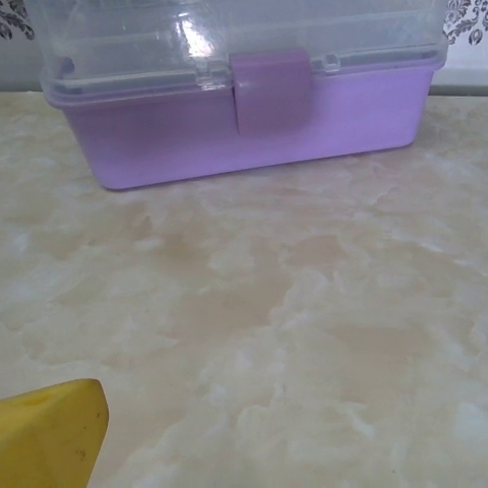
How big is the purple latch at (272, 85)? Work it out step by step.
Actual size ~ 5.1 cm
Opposite edges: (269, 51), (278, 131)
Size in pixels = sqrt((278 - 269)**2 + (131 - 51)**2) = 81 px
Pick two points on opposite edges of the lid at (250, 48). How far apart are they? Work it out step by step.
Actual size ~ 25.3 cm
Opposite edges: (43, 48), (444, 48)
Size in pixels = 444 - 43 = 401 px
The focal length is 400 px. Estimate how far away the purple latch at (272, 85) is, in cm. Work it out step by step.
Depth = focal length * actual size / size in pixels = 400 * 5.1 / 81 = 25.2 cm
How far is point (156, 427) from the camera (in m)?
0.170
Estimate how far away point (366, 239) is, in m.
0.253
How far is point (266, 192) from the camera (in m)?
0.285
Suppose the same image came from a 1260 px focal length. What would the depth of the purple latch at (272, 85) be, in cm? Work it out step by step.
Depth = focal length * actual size / size in pixels = 1260 * 5.1 / 81 = 79.3 cm
